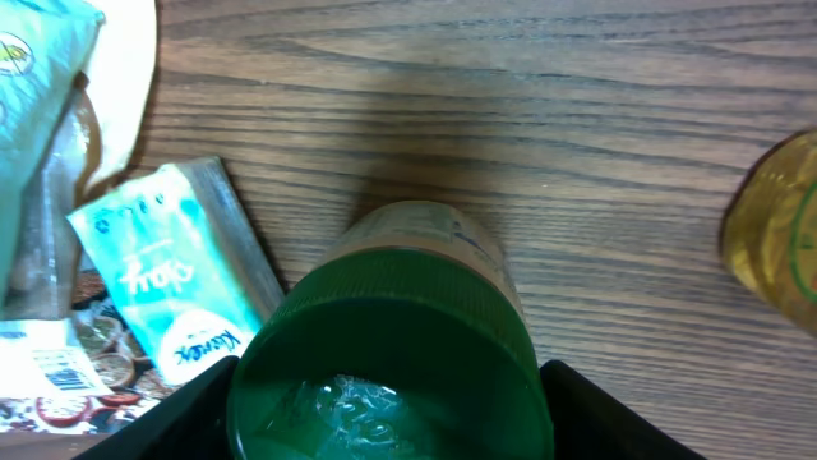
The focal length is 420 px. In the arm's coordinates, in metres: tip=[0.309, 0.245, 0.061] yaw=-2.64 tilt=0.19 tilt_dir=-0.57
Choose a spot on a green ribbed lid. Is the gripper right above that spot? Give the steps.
Green ribbed lid: pixel (392, 318)
Going straight down, the gripper lands at: (404, 380)
Error right in the picture ≈ 0.000 m
Error up in the picture ≈ 0.024 m
Picture right, in the arm's axes = (cos(yaw), sin(yaw)) = (cos(-2.64), sin(-2.64)) = (-0.877, -0.481)
Picture up, in the arm's axes = (-sin(yaw), cos(yaw)) = (0.481, -0.877)
Move = error right · picture right + error up · picture up = 0.000 · (-0.877, -0.481) + 0.024 · (0.481, -0.877) = (0.012, -0.021) m
New position = tip + move = (0.309, 0.245) + (0.012, -0.021) = (0.321, 0.224) m
Distance to move = √(0.012² + (-0.021)²) = 0.024 m
Lined up (within 0.02 m)? 0.024 ≥ 0.02, so no
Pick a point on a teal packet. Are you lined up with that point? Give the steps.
Teal packet: pixel (169, 240)
Going straight down, the gripper lands at: (404, 380)
Error right in the picture ≈ -0.085 m
Error up in the picture ≈ 0.017 m
Picture right, in the arm's axes = (cos(yaw), sin(yaw)) = (cos(-2.64), sin(-2.64)) = (-0.877, -0.481)
Picture up, in the arm's axes = (-sin(yaw), cos(yaw)) = (0.481, -0.877)
Move = error right · picture right + error up · picture up = -0.085 · (-0.877, -0.481) + 0.017 · (0.481, -0.877) = (0.083, 0.026) m
New position = tip + move = (0.309, 0.245) + (0.083, 0.026) = (0.392, 0.271) m
Distance to move = √(0.083² + 0.026²) = 0.087 m
Lined up (within 0.02 m)? 0.087 ≥ 0.02, so no
